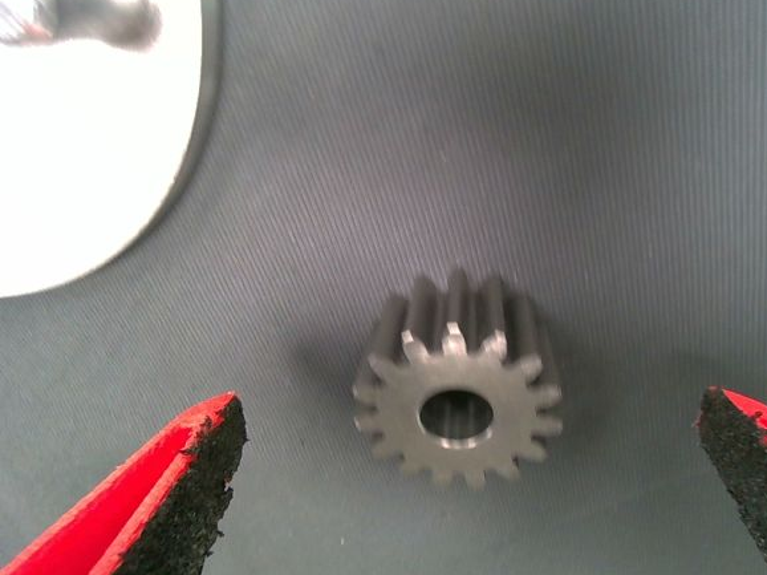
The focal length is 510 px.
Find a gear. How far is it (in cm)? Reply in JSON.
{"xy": [455, 384], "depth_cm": 9.4}
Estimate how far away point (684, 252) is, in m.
0.11
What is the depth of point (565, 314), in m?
0.12
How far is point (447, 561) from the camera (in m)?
0.16
